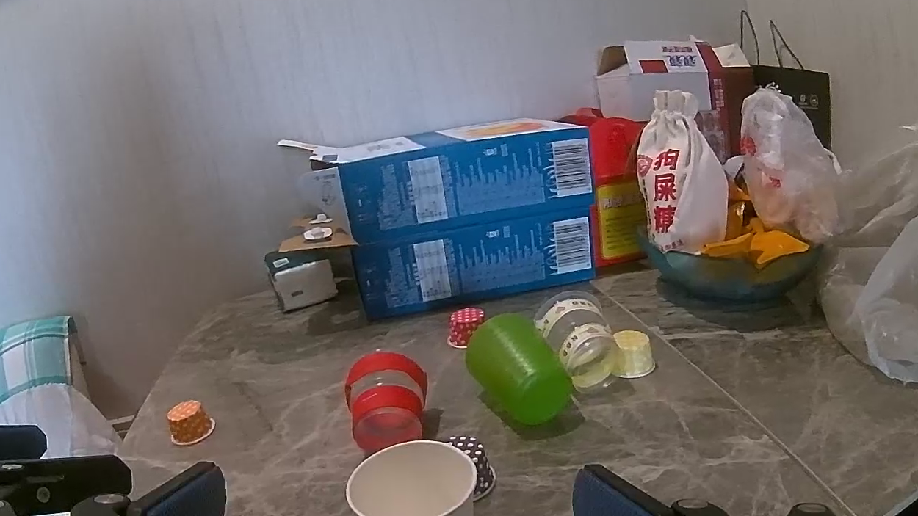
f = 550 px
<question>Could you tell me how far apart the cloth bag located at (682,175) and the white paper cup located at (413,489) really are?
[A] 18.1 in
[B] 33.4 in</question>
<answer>A</answer>
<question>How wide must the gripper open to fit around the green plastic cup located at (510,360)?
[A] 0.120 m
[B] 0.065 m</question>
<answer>B</answer>
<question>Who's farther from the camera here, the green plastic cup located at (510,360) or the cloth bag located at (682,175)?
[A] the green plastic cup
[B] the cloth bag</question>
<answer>B</answer>
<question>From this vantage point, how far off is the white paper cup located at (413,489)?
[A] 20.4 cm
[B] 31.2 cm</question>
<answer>B</answer>
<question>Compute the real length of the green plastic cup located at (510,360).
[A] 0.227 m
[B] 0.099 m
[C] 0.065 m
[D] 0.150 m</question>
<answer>B</answer>
